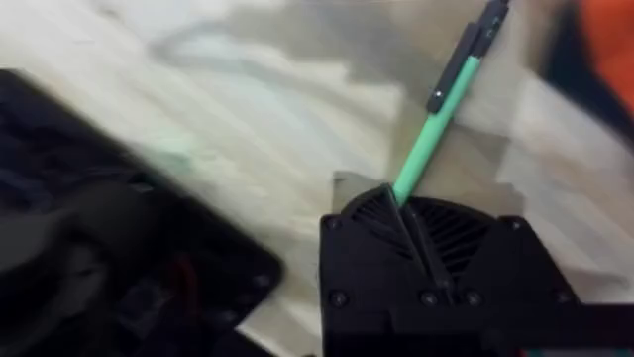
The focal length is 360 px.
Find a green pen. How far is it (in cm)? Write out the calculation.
Position in the image: (435, 125)
Endpoints: (432, 92), (458, 105)
Span in pixels = sqrt((458 - 432)^2 + (105 - 92)^2) = 29 px
Physical span: about 1.6 cm
Distance from the camera = focal length * physical span / span in pixels = 360 * 1.6 / 29 = 19.9 cm
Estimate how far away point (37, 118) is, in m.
0.203
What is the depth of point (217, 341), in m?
0.256
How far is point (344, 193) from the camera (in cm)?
21.5
